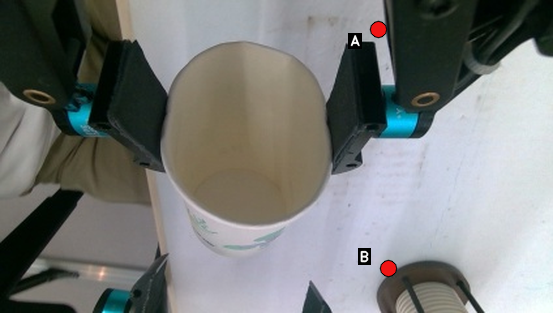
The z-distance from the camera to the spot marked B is 33.3 centimetres.
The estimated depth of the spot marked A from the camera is 22.3 centimetres.
